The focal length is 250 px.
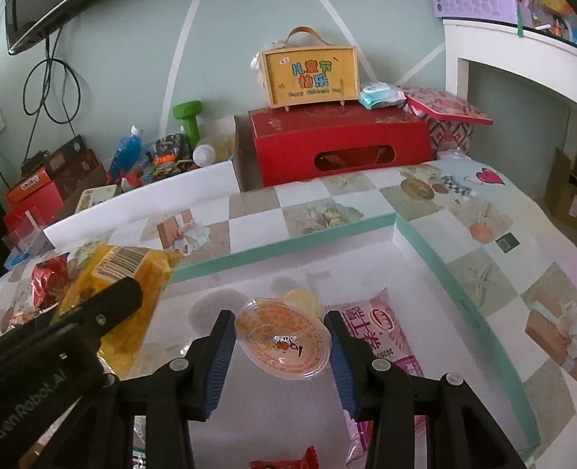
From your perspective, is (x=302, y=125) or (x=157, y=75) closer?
(x=302, y=125)

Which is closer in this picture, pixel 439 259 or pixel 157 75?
pixel 439 259

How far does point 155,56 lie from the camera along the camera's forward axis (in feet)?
1.45

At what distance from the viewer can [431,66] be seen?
1.783 ft

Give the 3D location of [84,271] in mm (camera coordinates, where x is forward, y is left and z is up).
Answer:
(112, 119, -20)

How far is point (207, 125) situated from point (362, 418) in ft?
2.16

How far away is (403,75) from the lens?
562 mm

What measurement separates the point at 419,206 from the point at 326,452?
0.866ft

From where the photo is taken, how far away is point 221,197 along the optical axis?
370mm

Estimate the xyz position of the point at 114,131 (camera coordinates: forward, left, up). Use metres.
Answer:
(0.531, 0.466, 0.292)

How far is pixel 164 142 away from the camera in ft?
1.71

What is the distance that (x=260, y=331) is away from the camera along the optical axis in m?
0.10

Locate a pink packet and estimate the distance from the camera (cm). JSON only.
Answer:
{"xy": [386, 330], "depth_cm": 13.1}

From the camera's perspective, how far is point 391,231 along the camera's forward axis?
0.23m

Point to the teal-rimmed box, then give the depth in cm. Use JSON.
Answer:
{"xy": [285, 242], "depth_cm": 21.6}

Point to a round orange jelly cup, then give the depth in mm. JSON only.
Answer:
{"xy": [283, 341], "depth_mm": 103}

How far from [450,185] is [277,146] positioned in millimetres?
268

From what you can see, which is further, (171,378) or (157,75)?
(157,75)

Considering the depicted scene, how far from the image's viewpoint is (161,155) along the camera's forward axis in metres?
0.52

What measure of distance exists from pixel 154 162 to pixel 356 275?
0.52 meters
